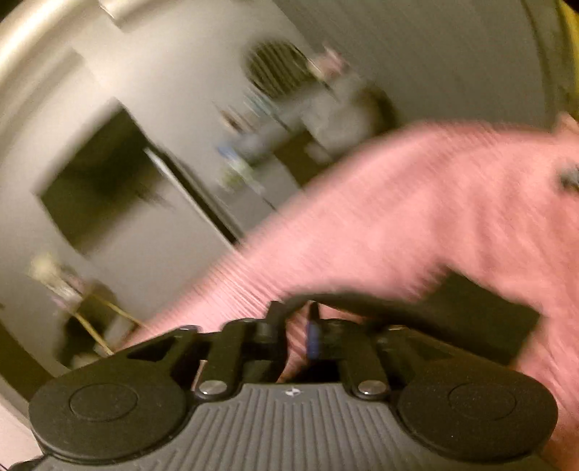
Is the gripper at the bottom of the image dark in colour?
Yes, the gripper is predominantly black and dark grey.
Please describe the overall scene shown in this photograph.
The photograph presents a tilted view of an indoor room in which a broad pink fabric surface extends behind a dark gripper. A dark piece of fabric lies near the gripper. Pale walls, a dark rectangular panel and assorted indistinct items appear in the blurred background.
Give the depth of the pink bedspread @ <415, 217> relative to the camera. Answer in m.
0.36 m
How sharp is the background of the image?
Noticeably blurred.
